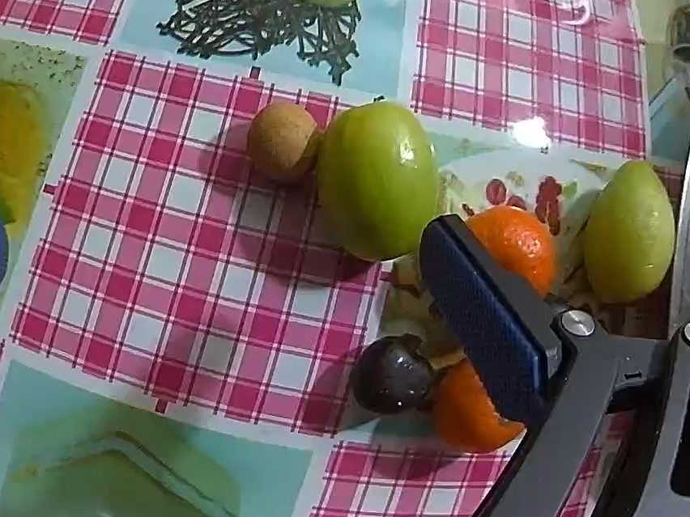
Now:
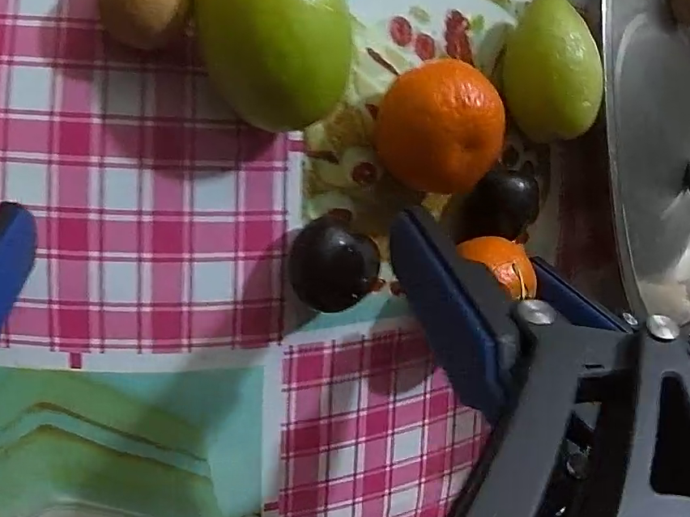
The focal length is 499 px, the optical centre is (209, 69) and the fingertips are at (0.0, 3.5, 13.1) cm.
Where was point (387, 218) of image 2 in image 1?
[451, 350]
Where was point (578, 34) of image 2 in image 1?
[654, 200]
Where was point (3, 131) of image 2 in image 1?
[157, 220]
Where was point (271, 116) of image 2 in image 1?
[363, 248]
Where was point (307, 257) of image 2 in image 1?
[370, 366]
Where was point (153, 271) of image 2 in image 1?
[245, 351]
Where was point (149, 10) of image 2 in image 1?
[282, 151]
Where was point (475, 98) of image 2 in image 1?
[533, 246]
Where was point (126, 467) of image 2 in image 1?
[167, 504]
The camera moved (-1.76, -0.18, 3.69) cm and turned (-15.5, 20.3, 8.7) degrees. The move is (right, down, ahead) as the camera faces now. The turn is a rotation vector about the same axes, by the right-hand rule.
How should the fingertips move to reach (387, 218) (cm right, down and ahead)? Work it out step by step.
In image 1: (451, 350)
Lens distortion: too large to triangulate
Depth by eye ≈ 14.6 cm
Right of the camera ≈ 5.6 cm
Down from the camera ≈ 4.7 cm
Offset = (right, down, depth) - fingertips = (5.6, 4.7, 14.6) - (0.0, 3.5, 13.1) = (5.6, 1.2, 1.5) cm
Is that point where the fingertips would close? no
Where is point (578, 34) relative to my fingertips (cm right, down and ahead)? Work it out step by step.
In image 1: (654, 200)
Lens distortion: too large to triangulate
Depth by eye ≈ 13.6 cm
Right of the camera ≈ 12.6 cm
Down from the camera ≈ -1.2 cm
Offset = (right, down, depth) - fingertips = (12.6, -1.2, 13.6) - (0.0, 3.5, 13.1) = (12.6, -4.7, 0.5) cm
Is that point where the fingertips would close? no
